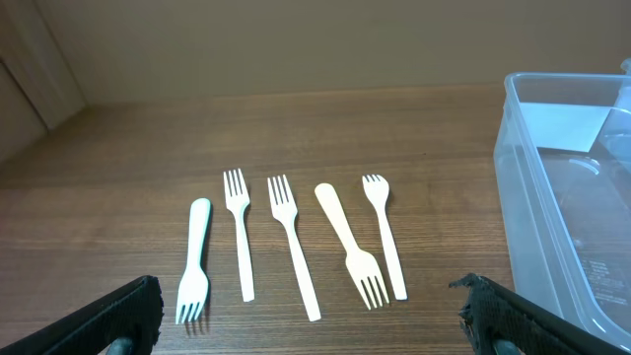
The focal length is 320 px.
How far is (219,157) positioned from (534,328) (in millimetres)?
431

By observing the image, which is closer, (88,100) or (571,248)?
(571,248)

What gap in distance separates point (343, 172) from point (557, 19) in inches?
17.40

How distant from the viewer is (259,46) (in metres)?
0.563

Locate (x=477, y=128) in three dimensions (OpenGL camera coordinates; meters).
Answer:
(0.231, 0.071, -0.457)

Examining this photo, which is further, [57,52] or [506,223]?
[57,52]

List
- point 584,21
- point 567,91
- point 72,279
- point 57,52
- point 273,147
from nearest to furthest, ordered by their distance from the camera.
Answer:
1. point 72,279
2. point 567,91
3. point 273,147
4. point 584,21
5. point 57,52

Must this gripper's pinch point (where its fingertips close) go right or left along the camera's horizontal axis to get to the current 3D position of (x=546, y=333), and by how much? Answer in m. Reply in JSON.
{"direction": "right", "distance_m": 0.047}

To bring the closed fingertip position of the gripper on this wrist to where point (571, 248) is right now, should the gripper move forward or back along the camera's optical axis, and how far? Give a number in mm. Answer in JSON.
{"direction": "forward", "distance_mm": 74}

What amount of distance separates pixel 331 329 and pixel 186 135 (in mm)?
390

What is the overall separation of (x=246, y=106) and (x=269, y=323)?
0.414 meters

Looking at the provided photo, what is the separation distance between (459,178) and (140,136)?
1.585ft

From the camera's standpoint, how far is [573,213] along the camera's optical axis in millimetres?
315

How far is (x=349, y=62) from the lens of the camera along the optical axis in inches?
22.48

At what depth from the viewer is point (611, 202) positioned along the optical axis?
323 millimetres

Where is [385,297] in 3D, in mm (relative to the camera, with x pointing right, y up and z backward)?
(56, -98, -262)

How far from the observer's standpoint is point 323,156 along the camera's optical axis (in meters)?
0.433

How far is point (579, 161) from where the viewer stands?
0.377 metres

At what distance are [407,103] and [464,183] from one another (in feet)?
0.720

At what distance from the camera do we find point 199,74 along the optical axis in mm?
602

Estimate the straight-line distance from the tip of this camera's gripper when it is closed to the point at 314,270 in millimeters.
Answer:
200

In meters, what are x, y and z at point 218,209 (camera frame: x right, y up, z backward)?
(-0.112, -0.036, -0.365)

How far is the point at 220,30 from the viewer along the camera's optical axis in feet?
1.803

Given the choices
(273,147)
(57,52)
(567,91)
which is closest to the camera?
(567,91)

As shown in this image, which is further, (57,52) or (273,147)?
(57,52)

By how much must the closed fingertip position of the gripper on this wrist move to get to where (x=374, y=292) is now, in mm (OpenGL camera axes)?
(49, -61, -171)

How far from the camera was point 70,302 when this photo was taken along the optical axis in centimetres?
28.2
